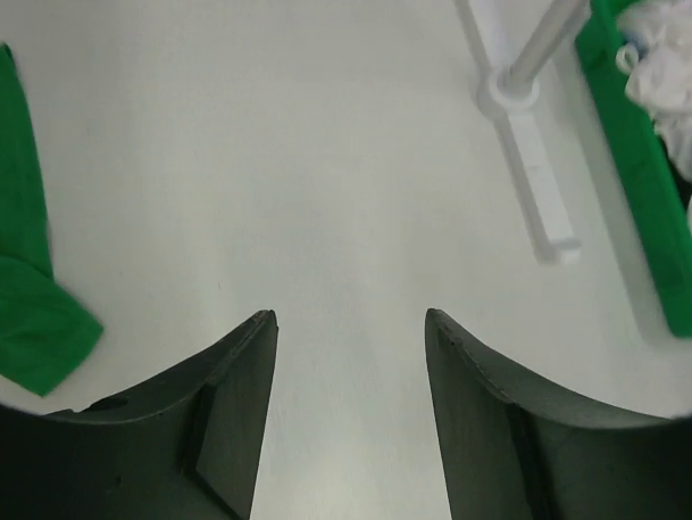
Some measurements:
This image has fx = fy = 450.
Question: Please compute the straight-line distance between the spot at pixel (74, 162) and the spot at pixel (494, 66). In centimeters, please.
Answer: Somewhere around 43.3 cm.

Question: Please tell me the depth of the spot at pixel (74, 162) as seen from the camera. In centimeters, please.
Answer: Depth: 41.5 cm.

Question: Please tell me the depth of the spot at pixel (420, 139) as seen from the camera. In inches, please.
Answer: It's 18.2 in away.

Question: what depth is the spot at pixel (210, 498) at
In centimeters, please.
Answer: That's 8.4 cm.

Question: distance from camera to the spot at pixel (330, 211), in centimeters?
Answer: Somewhere near 43.2 cm.

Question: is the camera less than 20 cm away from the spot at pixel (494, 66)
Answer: no

